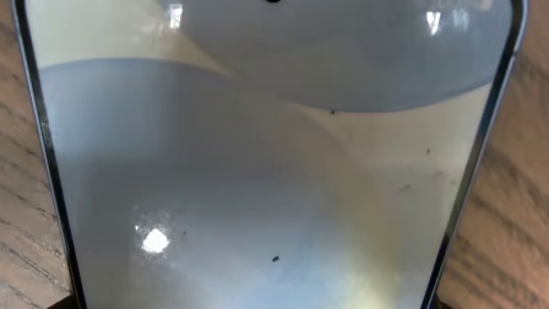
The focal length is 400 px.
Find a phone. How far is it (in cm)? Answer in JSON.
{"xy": [265, 90], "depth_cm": 6.7}
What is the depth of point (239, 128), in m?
0.070
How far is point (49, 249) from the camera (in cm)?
8.9
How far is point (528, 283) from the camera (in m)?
0.096
